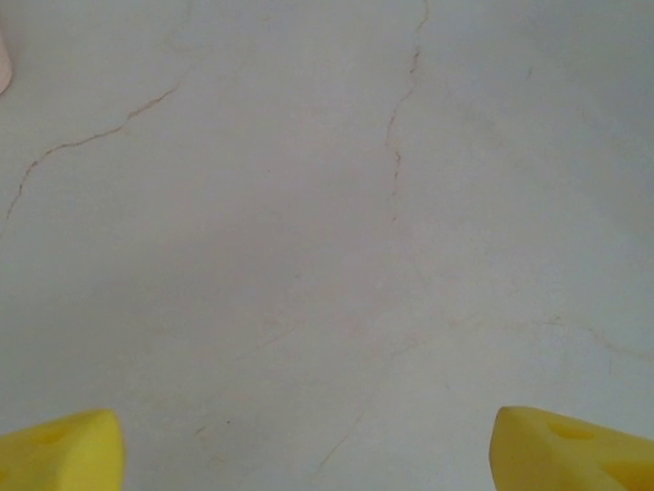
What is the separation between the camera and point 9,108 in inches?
8.46

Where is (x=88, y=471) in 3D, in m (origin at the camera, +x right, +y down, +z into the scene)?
(-0.038, 0.036, 0.079)

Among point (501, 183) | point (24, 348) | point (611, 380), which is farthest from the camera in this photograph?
point (501, 183)

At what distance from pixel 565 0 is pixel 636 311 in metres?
0.18

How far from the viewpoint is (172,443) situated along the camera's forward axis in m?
0.18

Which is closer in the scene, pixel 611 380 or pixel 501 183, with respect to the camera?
pixel 611 380

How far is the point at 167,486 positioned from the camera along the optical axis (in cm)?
17.4

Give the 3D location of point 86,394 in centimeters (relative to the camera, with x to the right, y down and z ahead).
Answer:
(-8.6, 5.3, 18.0)

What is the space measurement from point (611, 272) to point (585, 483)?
0.20 m

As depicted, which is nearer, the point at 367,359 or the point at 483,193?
the point at 367,359

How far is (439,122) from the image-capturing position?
0.25 m

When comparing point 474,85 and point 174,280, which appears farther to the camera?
point 474,85

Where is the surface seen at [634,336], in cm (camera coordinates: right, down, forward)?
(13.1, 3.9, 22.6)

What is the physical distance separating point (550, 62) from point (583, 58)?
21 millimetres

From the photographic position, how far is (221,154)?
22.4 centimetres

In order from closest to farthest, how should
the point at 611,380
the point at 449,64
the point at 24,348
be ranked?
the point at 24,348 < the point at 611,380 < the point at 449,64

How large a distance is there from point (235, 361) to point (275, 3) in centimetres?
18.1

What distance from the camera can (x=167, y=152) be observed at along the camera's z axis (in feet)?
0.72

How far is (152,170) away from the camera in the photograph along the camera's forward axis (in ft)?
0.71

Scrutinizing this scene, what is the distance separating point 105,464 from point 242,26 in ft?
0.73

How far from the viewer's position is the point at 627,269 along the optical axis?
23.8 centimetres

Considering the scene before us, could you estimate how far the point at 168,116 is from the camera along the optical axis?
22.7 centimetres

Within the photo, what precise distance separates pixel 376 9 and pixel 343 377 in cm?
19.0
